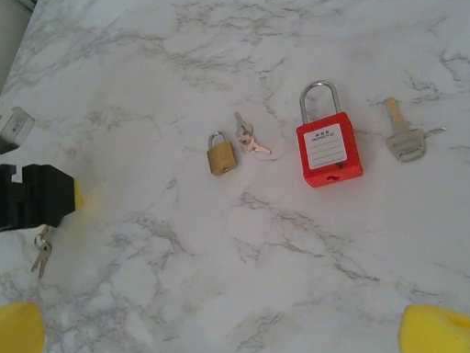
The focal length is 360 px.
To put the key at (407, 142) on the opposite side of the brass padlock at (221, 153) in the camera's view, should it be moved left or right?
left
Between the brass padlock at (221, 153) and the red padlock at (330, 154), which has the larger pixel column number, counting from the image's left edge: the brass padlock at (221, 153) or the red padlock at (330, 154)?
the red padlock
Suppose the image is cut in two down the middle and only the right piece is saved. Is the key at (407, 142) in the saved piece?
yes
Pulling the red padlock at (330, 154) toward the side edge of the photo it's closest to: left or right?
right
